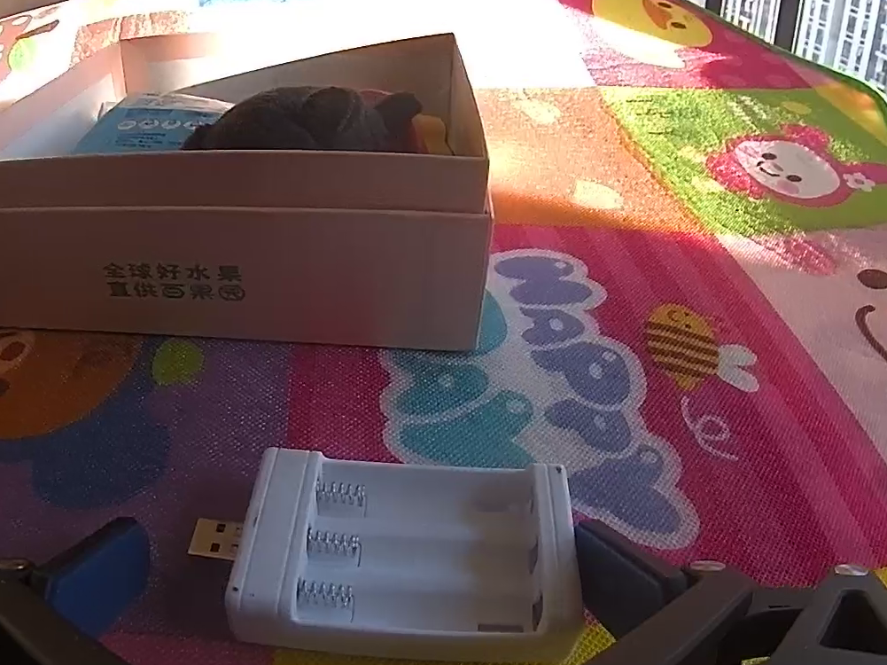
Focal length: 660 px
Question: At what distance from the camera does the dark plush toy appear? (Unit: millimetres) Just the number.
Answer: 217

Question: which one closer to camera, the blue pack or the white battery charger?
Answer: white battery charger

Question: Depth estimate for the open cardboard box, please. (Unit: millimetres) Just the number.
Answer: 206

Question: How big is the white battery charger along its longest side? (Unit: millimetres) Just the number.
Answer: 65

